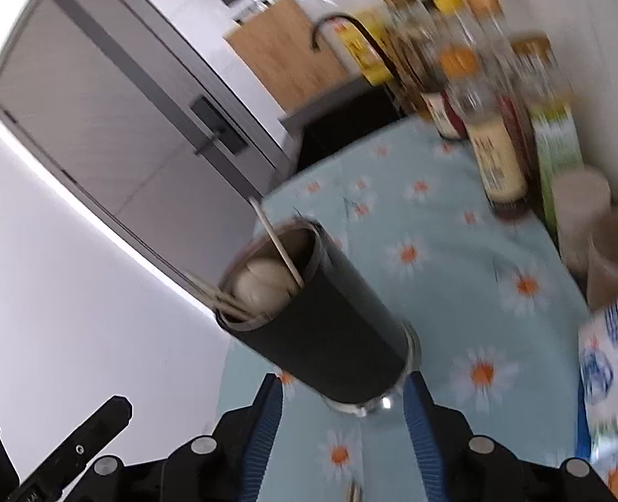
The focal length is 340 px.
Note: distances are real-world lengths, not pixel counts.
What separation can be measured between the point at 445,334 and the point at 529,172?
0.203 meters

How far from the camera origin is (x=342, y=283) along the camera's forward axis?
0.237 m

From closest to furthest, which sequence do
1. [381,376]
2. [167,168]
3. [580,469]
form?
1. [580,469]
2. [381,376]
3. [167,168]

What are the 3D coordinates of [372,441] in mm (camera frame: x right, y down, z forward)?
(56, 174, 272)

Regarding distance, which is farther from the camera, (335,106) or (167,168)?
(167,168)

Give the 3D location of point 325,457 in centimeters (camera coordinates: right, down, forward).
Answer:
(1.3, 20.1, 28.7)

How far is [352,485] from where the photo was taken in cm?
25.0

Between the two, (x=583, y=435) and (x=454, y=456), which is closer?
(x=454, y=456)

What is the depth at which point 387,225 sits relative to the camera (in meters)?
0.468

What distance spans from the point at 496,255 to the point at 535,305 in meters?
0.080

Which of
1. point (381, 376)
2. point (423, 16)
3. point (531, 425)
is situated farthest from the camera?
point (423, 16)

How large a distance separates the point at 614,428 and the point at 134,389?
5.454 feet

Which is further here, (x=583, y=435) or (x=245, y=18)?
(x=245, y=18)

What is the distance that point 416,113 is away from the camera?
0.665m

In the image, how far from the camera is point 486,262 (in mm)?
326

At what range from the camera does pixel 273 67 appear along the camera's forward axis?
3.343ft

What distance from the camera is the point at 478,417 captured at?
228mm

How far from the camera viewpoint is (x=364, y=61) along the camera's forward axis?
0.957 metres

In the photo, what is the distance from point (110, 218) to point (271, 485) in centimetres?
157.8

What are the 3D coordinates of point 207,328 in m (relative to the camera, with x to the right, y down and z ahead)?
(-0.598, 0.436, 1.867)

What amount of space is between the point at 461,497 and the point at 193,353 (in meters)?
1.859

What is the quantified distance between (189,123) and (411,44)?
1.000m

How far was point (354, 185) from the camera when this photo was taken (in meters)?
0.602
